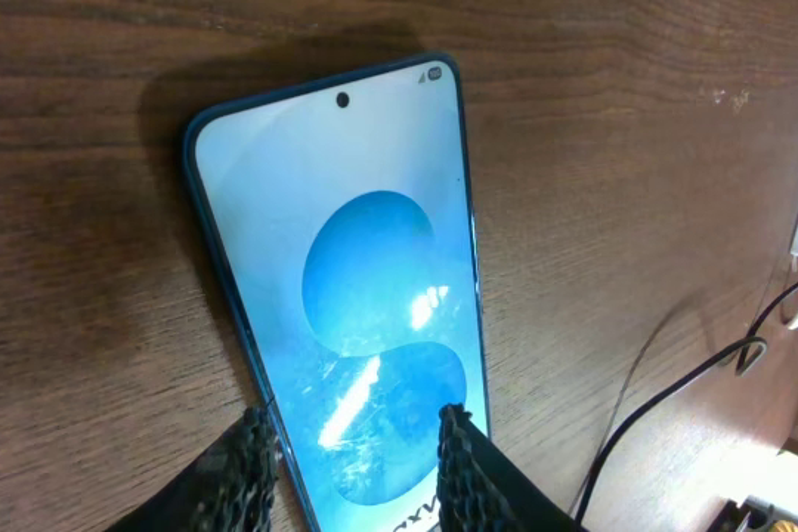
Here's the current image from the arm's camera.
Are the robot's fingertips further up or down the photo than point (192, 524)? up
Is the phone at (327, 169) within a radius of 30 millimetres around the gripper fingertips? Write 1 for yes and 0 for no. 0
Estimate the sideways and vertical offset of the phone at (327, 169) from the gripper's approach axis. 8 millimetres left, then 44 millimetres up
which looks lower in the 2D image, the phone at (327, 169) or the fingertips the fingertips
